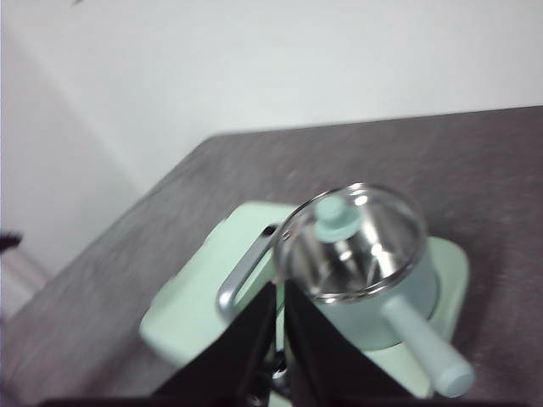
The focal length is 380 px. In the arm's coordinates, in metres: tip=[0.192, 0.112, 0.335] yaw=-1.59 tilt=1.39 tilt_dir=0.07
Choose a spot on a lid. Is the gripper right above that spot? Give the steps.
Lid: at (365, 252)
Spot straight below the gripper: below the picture
Offset right in the picture ≈ 0.013 m
Offset up in the picture ≈ 0.227 m
Picture right, in the arm's axes = (cos(yaw), sin(yaw)) = (cos(-1.59), sin(-1.59)) = (-0.019, -1.000)
Picture up, in the arm's axes = (-sin(yaw), cos(yaw)) = (1.000, -0.019)
Move = offset right × picture right + offset up × picture up = 0.013 × (-0.019, -1.000) + 0.227 × (1.000, -0.019) = (0.227, -0.017) m
Target = tip + move = (0.192, 0.112) + (0.227, -0.017) = (0.419, 0.095) m
Distance to move = √(0.227² + (-0.017)²) = 0.228 m
Lined up (within 0.02 m)? 0.228 ≥ 0.02, so no
